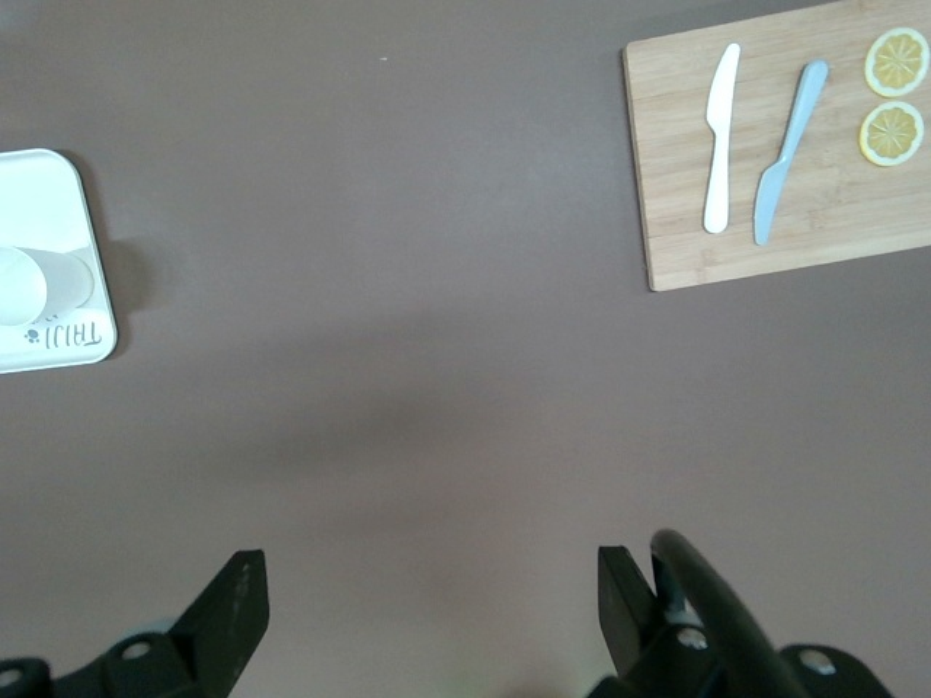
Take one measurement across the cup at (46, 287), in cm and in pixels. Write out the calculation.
Physical size ≈ 6.4 cm
Edge pixels: (46, 252), (46, 316)
Apparent size = 316 - 252 = 64 px
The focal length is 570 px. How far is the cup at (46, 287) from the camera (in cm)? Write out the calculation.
Distance = focal length × physical size / apparent size = 570 × 6.4 / 64 = 57.0 cm
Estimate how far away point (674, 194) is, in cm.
55.3
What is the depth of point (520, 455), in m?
0.622
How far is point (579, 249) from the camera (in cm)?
57.9
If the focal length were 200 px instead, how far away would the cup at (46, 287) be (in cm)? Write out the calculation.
Distance = focal length × physical size / apparent size = 200 × 6.4 / 64 = 20.0 cm
